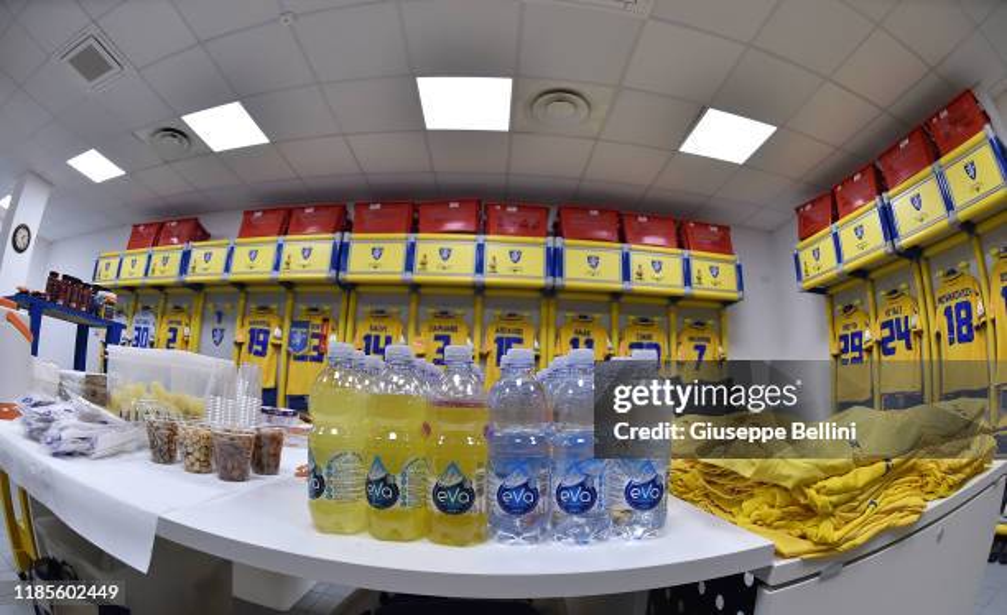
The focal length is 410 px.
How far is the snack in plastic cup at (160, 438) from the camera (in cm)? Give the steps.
Edges: (161, 417), (162, 464)
Physical size ≈ 10.3 cm
Size in pixels = √((162 - 161)² + (464 - 417)²) = 47 px
Depth = focal length × physical size / size in pixels = 410 × 10.3 / 47 = 89.9 cm
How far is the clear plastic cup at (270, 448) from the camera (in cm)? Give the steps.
Edges: (270, 426), (264, 475)
Physical size ≈ 10.6 cm
Size in pixels = √((270 - 264)² + (475 - 426)²) = 49 px
Depth = focal length × physical size / size in pixels = 410 × 10.6 / 49 = 88.7 cm
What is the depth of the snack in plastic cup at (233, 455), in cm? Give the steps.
Edges: (233, 429), (233, 482)
Physical size ≈ 10.2 cm
Size in pixels = 482 - 429 = 53 px
Depth = focal length × physical size / size in pixels = 410 × 10.2 / 53 = 78.9 cm
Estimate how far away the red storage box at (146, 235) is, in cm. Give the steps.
Edges: (126, 248), (161, 222)
Physical size ≈ 45.9 cm
Size in pixels = √((161 - 126)² + (248 - 222)²) = 44 px
Depth = focal length × physical size / size in pixels = 410 × 45.9 / 44 = 427.7 cm
